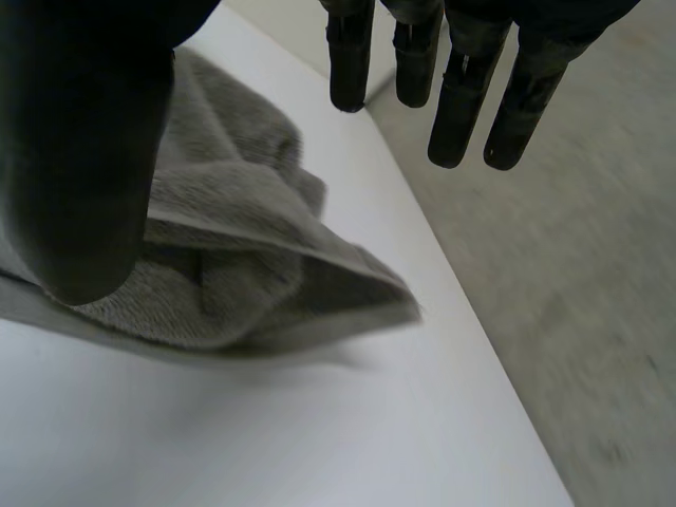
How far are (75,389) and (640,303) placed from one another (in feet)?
1.994

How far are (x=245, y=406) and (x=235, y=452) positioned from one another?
2.9 cm

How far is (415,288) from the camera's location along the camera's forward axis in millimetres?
559

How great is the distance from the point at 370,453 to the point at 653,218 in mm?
486

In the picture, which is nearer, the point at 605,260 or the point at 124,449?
the point at 124,449

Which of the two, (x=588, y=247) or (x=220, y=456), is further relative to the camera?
(x=588, y=247)

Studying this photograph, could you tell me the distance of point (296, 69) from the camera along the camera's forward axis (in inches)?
29.96

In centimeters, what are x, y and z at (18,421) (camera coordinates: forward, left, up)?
(16.8, 12.9, -7.0)

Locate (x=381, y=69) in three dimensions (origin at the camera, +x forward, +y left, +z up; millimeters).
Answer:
(886, -102, 386)

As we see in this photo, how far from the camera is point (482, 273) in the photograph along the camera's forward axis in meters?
0.677

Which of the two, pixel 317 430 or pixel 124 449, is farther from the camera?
pixel 317 430

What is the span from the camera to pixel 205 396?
237mm

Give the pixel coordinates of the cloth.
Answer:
(243, 265)

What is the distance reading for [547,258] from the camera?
61.2 centimetres

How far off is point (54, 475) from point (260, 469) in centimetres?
10.6

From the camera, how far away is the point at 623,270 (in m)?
0.544

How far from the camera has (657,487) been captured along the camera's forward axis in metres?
0.474

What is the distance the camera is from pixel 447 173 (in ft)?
2.513
